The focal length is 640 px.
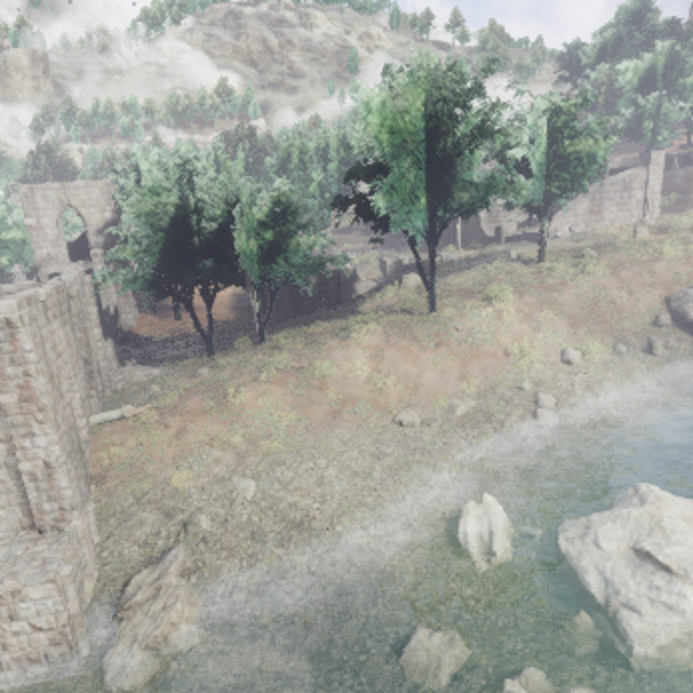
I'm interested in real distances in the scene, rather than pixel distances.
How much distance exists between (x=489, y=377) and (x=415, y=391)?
392 cm

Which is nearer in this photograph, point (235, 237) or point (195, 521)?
point (195, 521)

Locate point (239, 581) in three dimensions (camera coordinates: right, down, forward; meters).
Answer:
(-3.46, 7.62, 19.59)

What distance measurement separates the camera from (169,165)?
158 feet

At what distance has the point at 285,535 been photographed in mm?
21582

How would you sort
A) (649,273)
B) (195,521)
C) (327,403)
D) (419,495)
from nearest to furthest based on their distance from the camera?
1. (195,521)
2. (419,495)
3. (327,403)
4. (649,273)

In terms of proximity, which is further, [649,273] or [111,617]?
[649,273]

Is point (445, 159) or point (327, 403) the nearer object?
point (327, 403)

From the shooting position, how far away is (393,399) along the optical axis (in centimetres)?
3085

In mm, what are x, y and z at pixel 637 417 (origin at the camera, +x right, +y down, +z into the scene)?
(13381, 3451, 29685)

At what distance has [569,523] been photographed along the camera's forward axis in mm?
21043

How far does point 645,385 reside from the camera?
3239 centimetres

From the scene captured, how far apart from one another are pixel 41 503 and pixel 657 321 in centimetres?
3247

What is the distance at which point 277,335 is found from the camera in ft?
120

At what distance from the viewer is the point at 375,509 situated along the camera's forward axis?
22.9m

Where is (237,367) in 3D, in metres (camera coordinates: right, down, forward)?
(-5.55, 1.26, 32.69)

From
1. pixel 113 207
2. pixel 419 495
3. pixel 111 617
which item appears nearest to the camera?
pixel 111 617

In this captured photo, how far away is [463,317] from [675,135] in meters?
56.9

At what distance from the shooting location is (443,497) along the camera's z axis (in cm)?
2372

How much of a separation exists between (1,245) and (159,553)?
44.2 m

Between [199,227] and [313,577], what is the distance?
66.4 ft

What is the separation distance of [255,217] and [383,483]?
1712cm

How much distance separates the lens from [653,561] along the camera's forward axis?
17648mm
